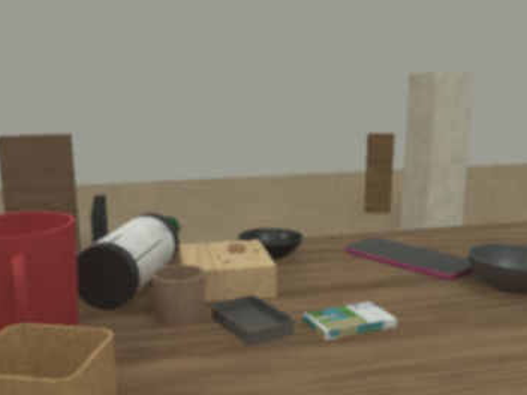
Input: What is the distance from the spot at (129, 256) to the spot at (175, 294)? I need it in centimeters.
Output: 7.6
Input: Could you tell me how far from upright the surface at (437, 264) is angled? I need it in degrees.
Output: 89
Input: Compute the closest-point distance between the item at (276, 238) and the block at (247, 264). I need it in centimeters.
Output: 0.8
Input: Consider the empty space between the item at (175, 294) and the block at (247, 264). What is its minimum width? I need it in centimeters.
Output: 1.5
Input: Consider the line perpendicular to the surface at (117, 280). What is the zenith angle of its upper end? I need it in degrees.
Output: 90
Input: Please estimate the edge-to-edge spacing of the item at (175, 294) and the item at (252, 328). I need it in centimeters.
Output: 0.7
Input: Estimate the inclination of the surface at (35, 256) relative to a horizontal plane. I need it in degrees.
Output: 88
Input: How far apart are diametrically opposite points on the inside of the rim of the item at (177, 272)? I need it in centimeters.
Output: 4.5
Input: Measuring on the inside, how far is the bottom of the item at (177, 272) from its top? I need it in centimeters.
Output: 4.5
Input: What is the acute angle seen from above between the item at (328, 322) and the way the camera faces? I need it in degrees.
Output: 66
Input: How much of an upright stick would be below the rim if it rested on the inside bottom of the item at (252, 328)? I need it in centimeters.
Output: 1.2
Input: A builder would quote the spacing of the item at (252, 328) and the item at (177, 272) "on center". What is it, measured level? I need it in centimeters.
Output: 7.2
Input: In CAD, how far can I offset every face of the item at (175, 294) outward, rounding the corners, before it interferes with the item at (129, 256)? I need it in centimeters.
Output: 2.3
